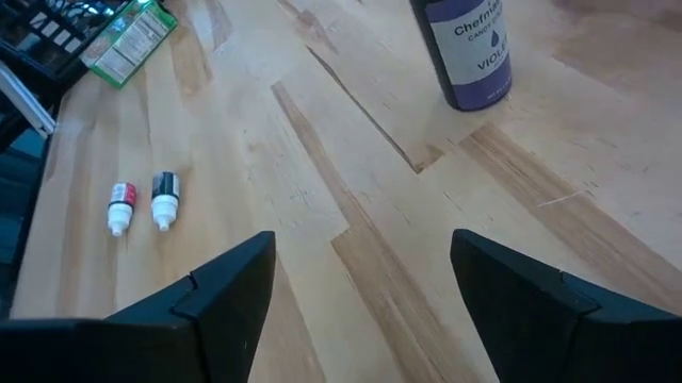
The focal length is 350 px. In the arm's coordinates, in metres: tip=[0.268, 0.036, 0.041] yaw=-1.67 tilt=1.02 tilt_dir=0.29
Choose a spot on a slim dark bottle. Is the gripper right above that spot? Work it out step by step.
Slim dark bottle: pixel (468, 53)
Spot straight below the gripper: (428, 289)
Error right in the image ≈ 0.042 m
Error up in the image ≈ 0.086 m
Image right, in the arm's axes = (cos(yaw), sin(yaw)) = (cos(-1.67), sin(-1.67)) = (-0.099, -0.995)
Image up, in the arm's axes = (-sin(yaw), cos(yaw)) = (0.995, -0.099)
Move = error right × image right + error up × image up = 0.042 × (-0.099, -0.995) + 0.086 × (0.995, -0.099) = (0.081, -0.050) m
Target = tip + move = (0.268, 0.036) + (0.081, -0.050) = (0.349, -0.014) m
Distance to move = √(0.081² + (-0.050)²) = 0.095 m
Lined up (within 0.02 m)? 0.095 ≥ 0.02, so no
